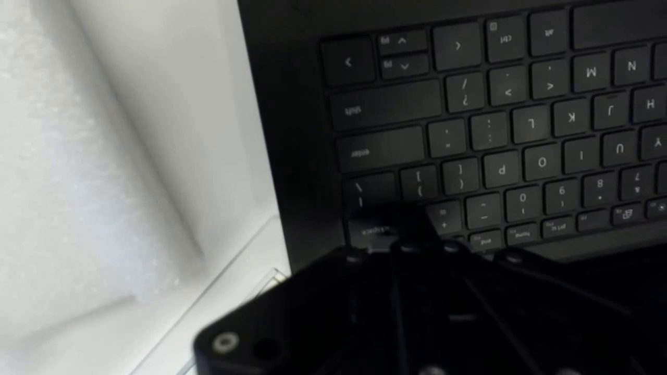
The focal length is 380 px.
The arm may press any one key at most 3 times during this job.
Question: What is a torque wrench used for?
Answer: A torque wrench is used to tighten a bolt or nut to a set torque.

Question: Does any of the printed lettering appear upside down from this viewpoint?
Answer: Yes, the lettering appears upside down.

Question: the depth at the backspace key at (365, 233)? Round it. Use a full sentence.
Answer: The backspace key at (365, 233) has a depth from the camera of 17 cm.

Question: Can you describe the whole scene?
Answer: A black keyboard with white-printed keys fills the upper right, turned upside down relative to the camera. A dark gripper with screws covers the bottom of the view, and a white foam-like piece lies on a pale surface at the left.

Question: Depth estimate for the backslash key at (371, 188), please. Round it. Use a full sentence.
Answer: The backslash key at (371, 188) is at a depth of 17 cm.

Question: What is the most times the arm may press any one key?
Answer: It may press any one key at most 3 times.

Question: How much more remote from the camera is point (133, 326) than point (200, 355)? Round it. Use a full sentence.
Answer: The distance from the camera to point (133, 326) exceeds that to point (200, 355) by 10 cm.

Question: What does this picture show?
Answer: It shows a black laptop-style keyboard seen from above, with a dark gripper reaching in over its edge.

